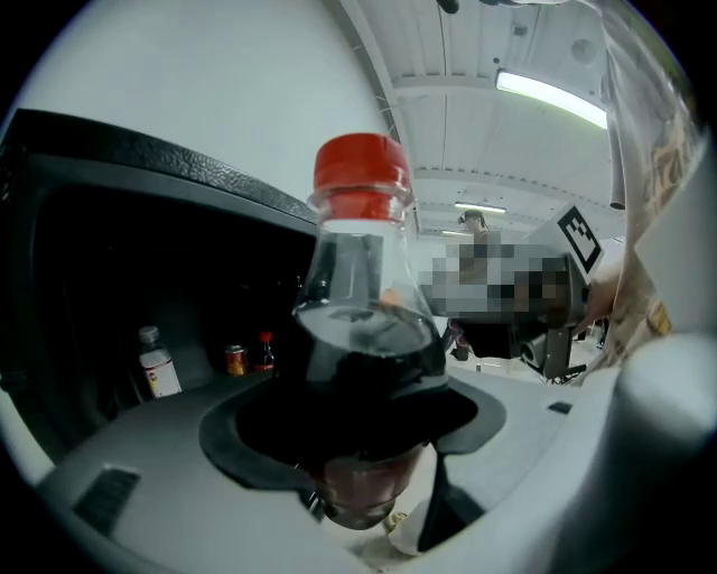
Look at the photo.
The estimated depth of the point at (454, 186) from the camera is 119.4 inches.
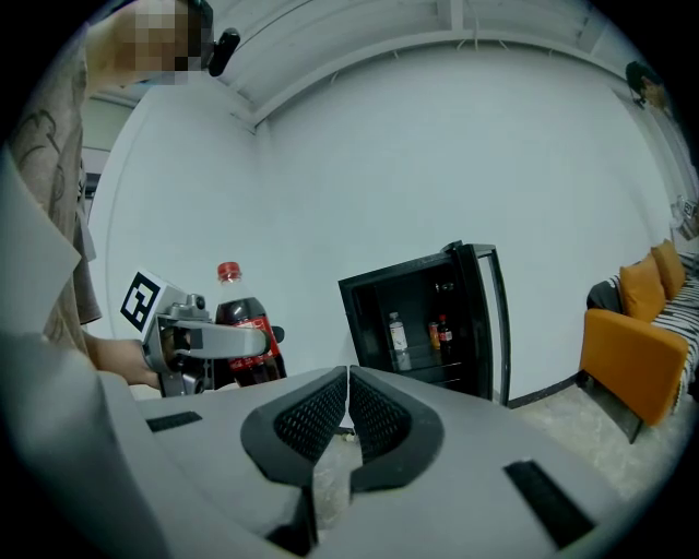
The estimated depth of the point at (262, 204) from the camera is 43.4 inches.
